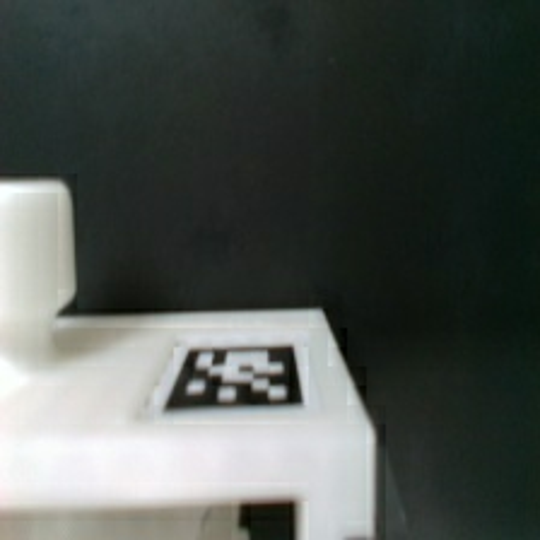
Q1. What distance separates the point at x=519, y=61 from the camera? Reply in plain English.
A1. It's roughly 3.4 inches from the lens.

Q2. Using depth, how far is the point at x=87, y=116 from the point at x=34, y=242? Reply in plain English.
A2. Estimated: 1.0 inches.

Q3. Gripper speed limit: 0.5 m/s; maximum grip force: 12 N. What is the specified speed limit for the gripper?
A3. 0.5 m/s

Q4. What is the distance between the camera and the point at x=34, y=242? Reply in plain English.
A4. 2.7 inches.

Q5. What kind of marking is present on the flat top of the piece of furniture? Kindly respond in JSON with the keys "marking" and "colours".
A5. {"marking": "square fiducial-style marker with a blocky pattern", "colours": ["black", "white"]}

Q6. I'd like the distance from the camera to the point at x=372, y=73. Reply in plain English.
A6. 3.4 inches, roughly.

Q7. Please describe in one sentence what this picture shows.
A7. A white table-like surface bearing a square black-and-white marker and, at the left edge, a partly visible white rounded object stands against a dark background.

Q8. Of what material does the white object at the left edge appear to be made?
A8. Apparently smooth white plastic.

